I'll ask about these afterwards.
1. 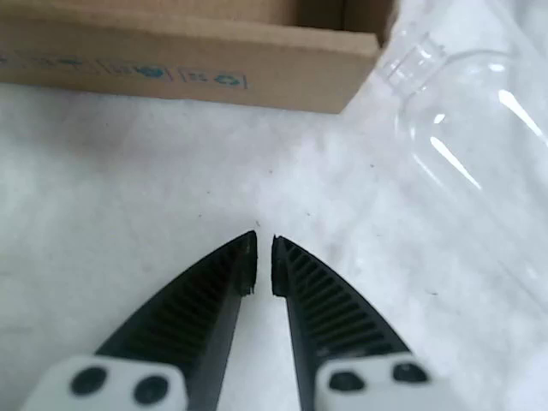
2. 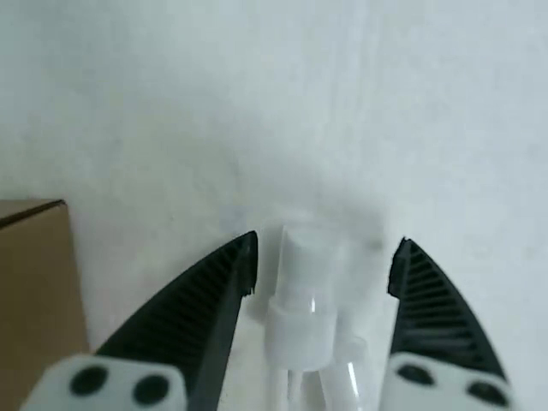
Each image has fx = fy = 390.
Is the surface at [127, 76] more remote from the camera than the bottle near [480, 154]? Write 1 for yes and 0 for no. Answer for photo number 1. 0
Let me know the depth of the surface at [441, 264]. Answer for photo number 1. 159 mm
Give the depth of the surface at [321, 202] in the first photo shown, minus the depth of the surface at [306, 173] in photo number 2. 25 mm
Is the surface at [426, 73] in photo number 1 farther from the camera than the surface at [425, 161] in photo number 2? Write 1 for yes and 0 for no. 1
